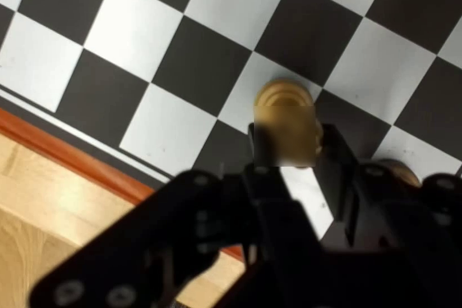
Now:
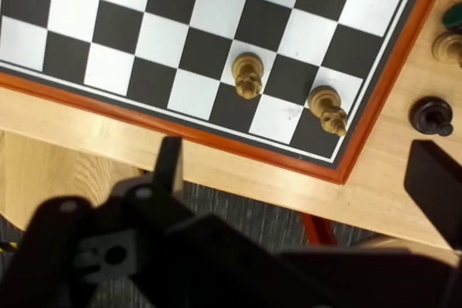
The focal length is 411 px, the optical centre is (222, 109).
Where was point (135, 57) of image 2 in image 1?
[84, 50]
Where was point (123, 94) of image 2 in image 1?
[51, 109]
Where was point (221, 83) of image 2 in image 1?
[218, 121]
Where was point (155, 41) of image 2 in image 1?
[122, 29]
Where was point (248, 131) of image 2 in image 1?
hidden
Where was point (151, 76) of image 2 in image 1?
[103, 86]
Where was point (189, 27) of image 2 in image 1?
[184, 16]
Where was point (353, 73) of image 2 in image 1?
[447, 148]
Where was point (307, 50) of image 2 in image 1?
[375, 94]
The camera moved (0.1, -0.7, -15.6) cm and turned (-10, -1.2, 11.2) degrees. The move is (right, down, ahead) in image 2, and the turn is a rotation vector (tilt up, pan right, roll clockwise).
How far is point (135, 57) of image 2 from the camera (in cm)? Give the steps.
Same point in image 1: (84, 50)
Lens distortion: small
Without the rotation = (84, 50) rotated by (10, 1.2, -11.2) degrees = (73, 4)
Disparity in x = 73 - 135 = -62 px
Pixels from centre = 73 - 222 = -149 px
Depth = (focal length * move right - pixels from centre * move ahead) / disparity = (411 * 0.1 - (-149) * (-15.6)) / (-62) = (41.1 - 2324.4) / (-62) = -2283.3 / (-62) = 36.8 cm
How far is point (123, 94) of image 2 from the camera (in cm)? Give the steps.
Same point in image 1: (51, 109)
Lens distortion: small
Without the rotation = (51, 109) rotated by (10, 1.2, -11.2) degrees = (56, 70)
Disparity in x = 56 - 123 = -67 px
Pixels from centre = 56 - 222 = -166 px
Depth = (focal length * move right - pixels from centre * move ahead) / disparity = (411 * 0.1 - (-166) * (-15.6)) / (-67) = (41.1 - 2589.6) / (-67) = -2548.5 / (-67) = 38.0 cm
